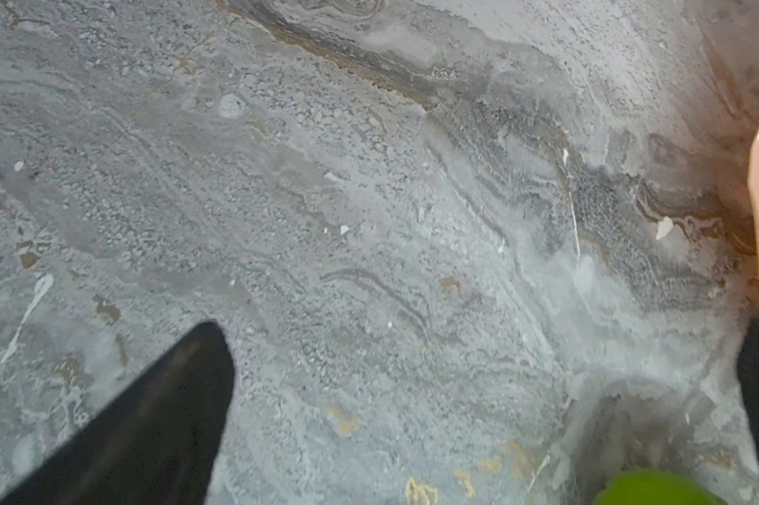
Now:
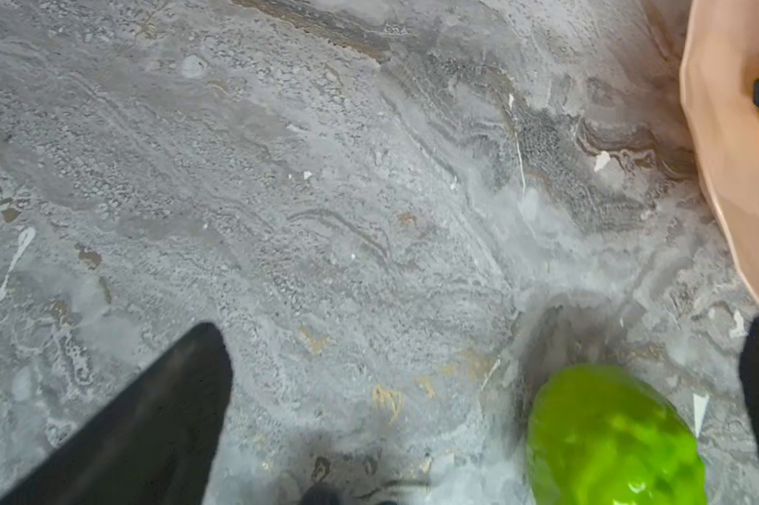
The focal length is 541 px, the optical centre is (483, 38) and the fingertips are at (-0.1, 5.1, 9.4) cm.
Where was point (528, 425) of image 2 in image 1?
out of view
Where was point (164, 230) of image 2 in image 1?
[188, 285]
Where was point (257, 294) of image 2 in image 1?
[283, 363]
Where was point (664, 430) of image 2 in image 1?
out of view
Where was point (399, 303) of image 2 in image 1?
[439, 382]
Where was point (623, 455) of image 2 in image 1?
out of view
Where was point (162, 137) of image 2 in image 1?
[193, 181]
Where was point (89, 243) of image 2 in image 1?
[108, 295]
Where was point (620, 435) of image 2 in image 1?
out of view
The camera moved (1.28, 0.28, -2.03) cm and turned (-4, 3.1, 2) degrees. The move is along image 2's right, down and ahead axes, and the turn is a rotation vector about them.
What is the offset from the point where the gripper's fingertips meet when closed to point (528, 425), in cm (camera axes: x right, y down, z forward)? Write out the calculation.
In image 1: out of view, so can't triangulate
Depth by eye ≈ 26.0 cm
Right of the camera ≈ 2.2 cm
Down from the camera ≈ 17.4 cm
From the fingertips = (right, down, depth) - fingertips = (2.2, 17.4, 26.0) - (-0.1, 5.1, 9.4) = (2.3, 12.3, 16.6) cm
Between the fingers? no
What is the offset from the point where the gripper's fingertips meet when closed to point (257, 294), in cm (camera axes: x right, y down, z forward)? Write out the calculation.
In image 1: (283, 363)
Lens distortion: small, but non-square pixels can throw off triangulation
Depth by eye ≈ 23.7 cm
Right of the camera ≈ -9.9 cm
Down from the camera ≈ 10.5 cm
From the fingertips = (right, down, depth) - fingertips = (-9.9, 10.5, 23.7) - (-0.1, 5.1, 9.4) = (-9.8, 5.4, 14.3) cm
Between the fingers? no
